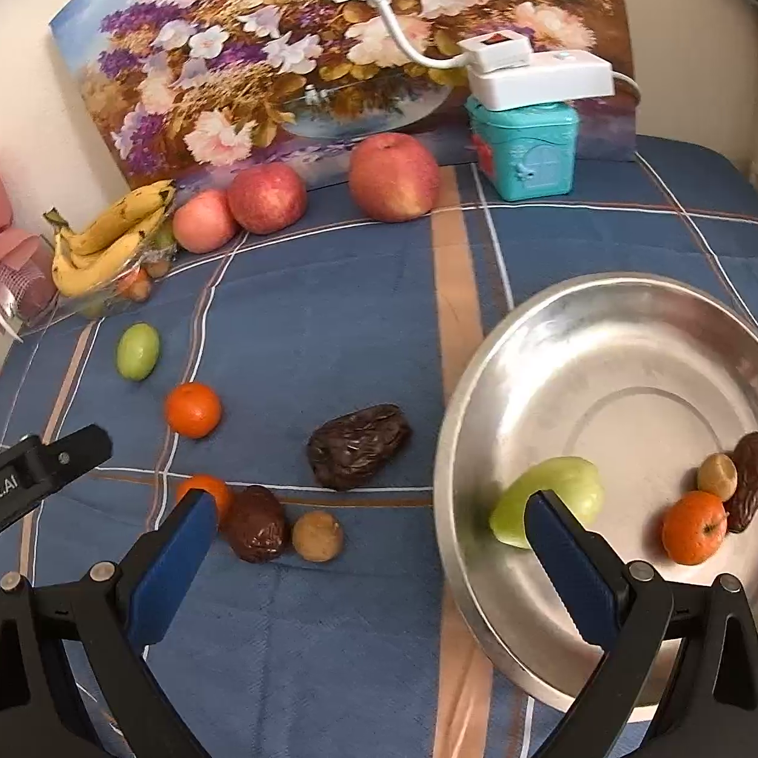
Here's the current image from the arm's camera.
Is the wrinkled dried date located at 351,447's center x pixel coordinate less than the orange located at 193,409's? no
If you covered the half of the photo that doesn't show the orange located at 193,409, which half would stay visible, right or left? left
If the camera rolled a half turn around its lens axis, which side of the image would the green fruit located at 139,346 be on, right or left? right
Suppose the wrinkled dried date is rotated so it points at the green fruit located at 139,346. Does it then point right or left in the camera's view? left
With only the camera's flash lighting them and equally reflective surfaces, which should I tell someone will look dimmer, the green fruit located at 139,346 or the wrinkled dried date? the green fruit
